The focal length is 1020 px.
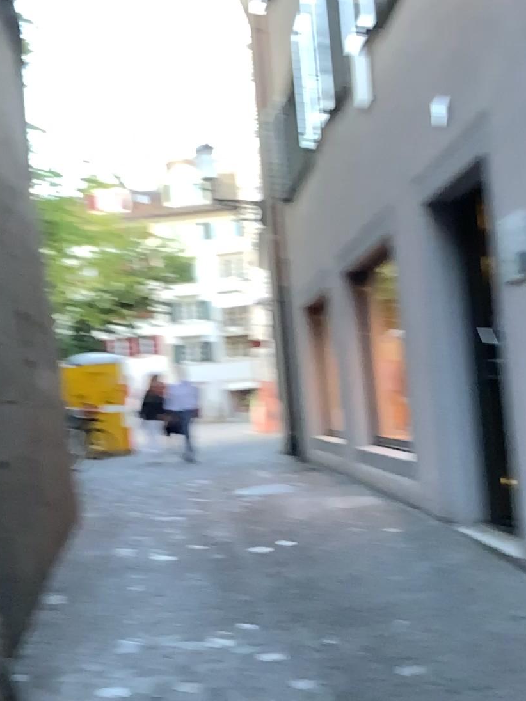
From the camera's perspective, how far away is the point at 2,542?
3.98 metres

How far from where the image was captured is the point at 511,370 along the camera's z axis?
420 cm

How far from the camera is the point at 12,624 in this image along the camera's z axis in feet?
13.5

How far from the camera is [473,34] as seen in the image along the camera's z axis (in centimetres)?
450

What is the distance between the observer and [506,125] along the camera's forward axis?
4252mm

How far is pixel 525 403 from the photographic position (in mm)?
4112

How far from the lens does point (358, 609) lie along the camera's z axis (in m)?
4.68

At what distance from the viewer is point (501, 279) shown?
166 inches
